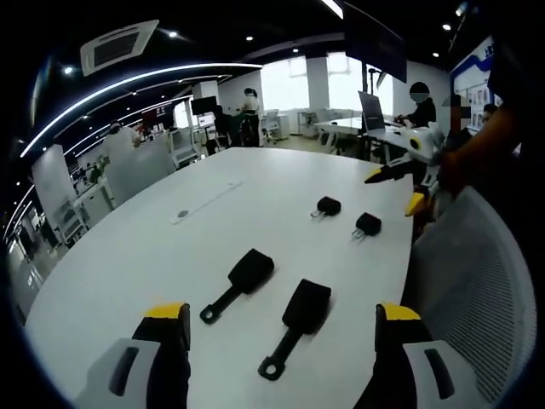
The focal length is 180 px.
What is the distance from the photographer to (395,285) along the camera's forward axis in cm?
24.5

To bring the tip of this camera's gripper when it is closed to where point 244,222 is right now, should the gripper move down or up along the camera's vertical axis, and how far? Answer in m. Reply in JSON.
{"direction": "up", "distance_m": 0.044}

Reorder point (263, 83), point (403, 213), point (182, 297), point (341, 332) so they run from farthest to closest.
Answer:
point (263, 83) → point (403, 213) → point (182, 297) → point (341, 332)

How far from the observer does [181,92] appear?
4840 mm

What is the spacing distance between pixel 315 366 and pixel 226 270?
225 millimetres

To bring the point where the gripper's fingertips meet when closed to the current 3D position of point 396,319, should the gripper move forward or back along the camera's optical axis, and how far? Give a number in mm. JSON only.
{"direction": "back", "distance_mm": 46}

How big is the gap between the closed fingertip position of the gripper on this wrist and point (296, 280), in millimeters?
179

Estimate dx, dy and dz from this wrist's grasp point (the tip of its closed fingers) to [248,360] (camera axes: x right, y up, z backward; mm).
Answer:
(-46, -134, -66)

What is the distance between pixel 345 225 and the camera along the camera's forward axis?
1.265 feet

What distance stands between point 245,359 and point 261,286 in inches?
4.93

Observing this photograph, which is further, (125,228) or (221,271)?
(125,228)

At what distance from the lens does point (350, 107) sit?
3570 millimetres

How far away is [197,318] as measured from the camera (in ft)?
0.769

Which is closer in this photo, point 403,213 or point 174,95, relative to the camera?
point 403,213

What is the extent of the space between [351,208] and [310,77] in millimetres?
4873

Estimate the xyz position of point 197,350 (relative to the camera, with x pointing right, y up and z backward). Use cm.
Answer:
(-12.1, -19.6, -18.9)

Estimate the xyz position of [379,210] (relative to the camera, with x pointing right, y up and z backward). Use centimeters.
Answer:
(25.5, 1.5, -41.4)

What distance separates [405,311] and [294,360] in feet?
0.584

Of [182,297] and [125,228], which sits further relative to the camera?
[125,228]

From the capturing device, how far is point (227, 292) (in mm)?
267

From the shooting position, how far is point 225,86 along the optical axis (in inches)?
202.57

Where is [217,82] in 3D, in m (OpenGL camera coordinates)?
(-2.326, 4.998, -5.033)

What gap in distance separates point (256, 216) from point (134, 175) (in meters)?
0.920

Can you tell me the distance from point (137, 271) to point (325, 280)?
41.2 cm

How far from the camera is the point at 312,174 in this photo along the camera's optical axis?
24.28 inches

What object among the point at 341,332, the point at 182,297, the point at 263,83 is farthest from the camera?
the point at 263,83

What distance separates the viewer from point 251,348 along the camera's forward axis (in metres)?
0.196
